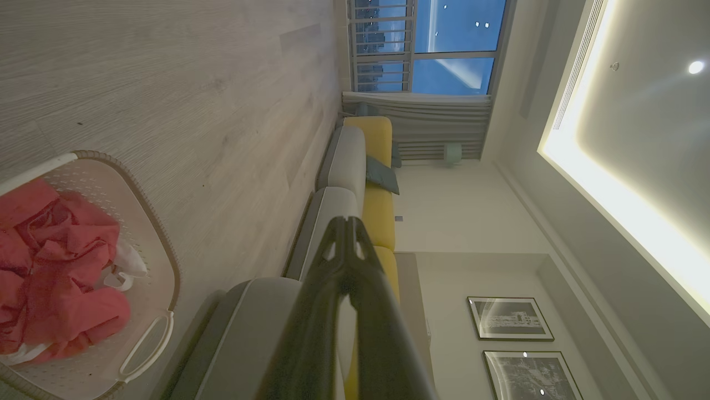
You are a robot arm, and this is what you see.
Prompt: Give me the direct distance from pixel (647, 264) to the basket at (161, 250). In centimetres, please. Round it. Say it as you would aloud.
Response: three hundred forty-one centimetres

Prompt: From the camera, how far is the clothing at (61, 273), in centimetres? Round it. Say it as you would aloud.
Response: thirty-three centimetres

Prompt: Please give distance of pixel (94, 56) from the clothing at (61, 273). In centimetres, please. Round it. Say it as you would aloud.
Response: thirty-nine centimetres

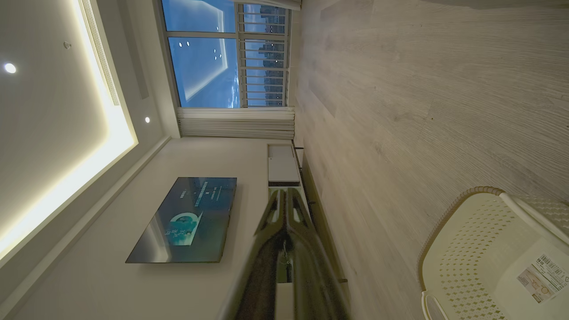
Prompt: Give me the direct distance from pixel (150, 119) to the wall television at (186, 220). In centimetres, please. Round it. Say it as you would aloud.
Response: two hundred fifty-four centimetres

Prompt: From the camera, how far is the wall television at (186, 220), in centimetres? Round it. Say it as you would aloud.
Response: two hundred thirteen centimetres

Prompt: Please give distance of pixel (446, 37) from pixel (212, 199). In centimetres, please. Round it. Say it as you would aloud.
Response: two hundred thirty-two centimetres

